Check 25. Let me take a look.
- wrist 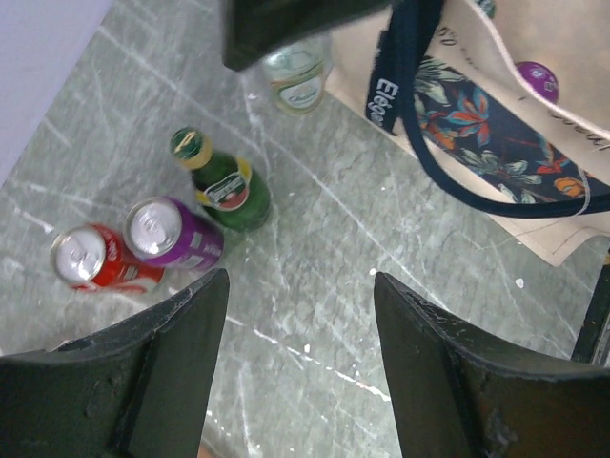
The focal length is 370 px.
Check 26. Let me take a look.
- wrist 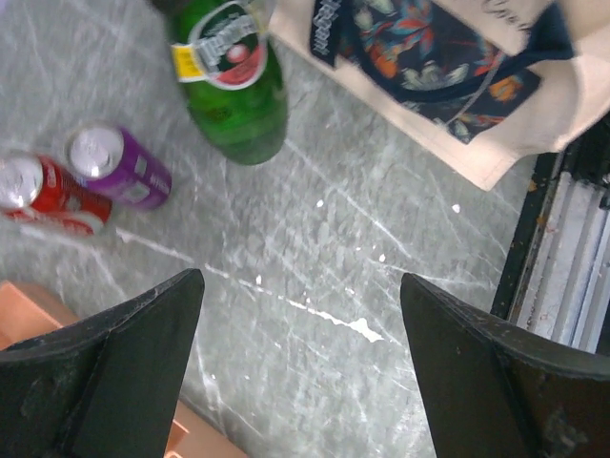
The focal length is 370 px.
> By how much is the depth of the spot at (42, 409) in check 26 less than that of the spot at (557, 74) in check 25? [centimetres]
32.4
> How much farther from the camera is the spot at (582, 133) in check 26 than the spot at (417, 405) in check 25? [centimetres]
36.0
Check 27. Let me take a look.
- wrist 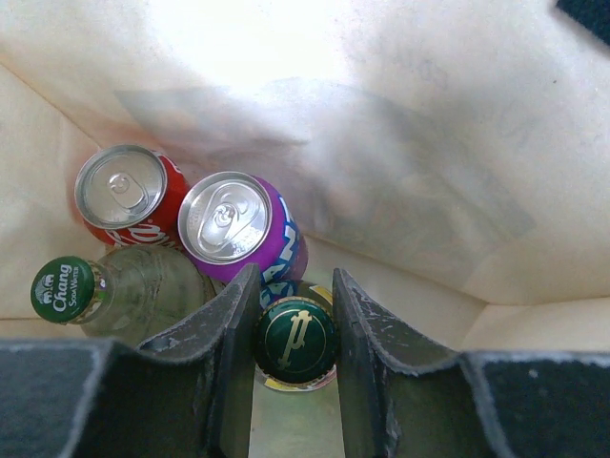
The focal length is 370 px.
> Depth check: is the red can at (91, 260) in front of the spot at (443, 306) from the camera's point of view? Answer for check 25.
yes
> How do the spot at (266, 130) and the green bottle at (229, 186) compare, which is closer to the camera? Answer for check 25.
green bottle at (229, 186)
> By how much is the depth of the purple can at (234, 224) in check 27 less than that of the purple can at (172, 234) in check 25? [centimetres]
12.9
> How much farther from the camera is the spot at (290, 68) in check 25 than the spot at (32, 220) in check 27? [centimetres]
16.5
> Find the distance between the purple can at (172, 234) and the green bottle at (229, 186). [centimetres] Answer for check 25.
6.8
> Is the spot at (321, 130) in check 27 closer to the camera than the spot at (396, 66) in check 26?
yes
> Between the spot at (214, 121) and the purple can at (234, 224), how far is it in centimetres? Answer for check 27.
5.6
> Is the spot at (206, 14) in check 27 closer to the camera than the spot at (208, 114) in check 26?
yes
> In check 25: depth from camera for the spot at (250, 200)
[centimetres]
35.7
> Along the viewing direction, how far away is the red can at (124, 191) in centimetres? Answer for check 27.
21.8
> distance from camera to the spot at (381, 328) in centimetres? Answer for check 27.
8.8
